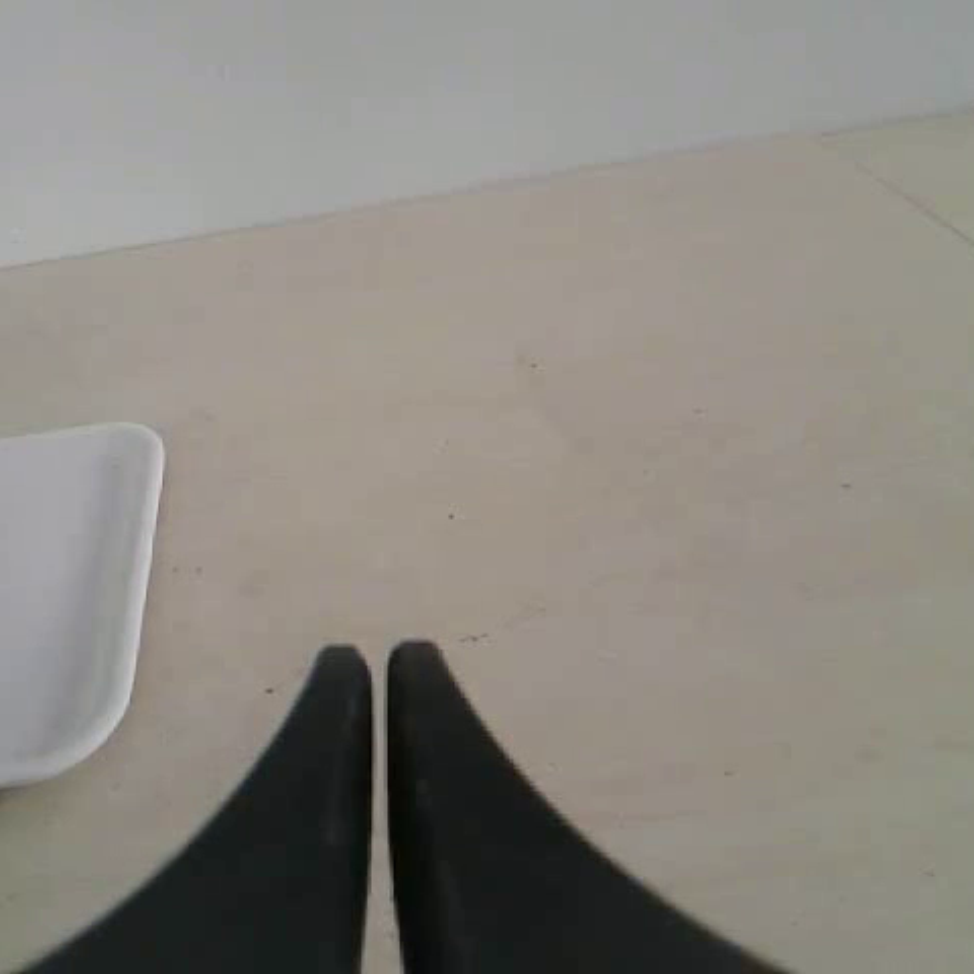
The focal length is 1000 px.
Looking at this frame, how far are the fingertips from the white tray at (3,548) in cm? Round it. Write numbers in words.
=> thirty-four centimetres
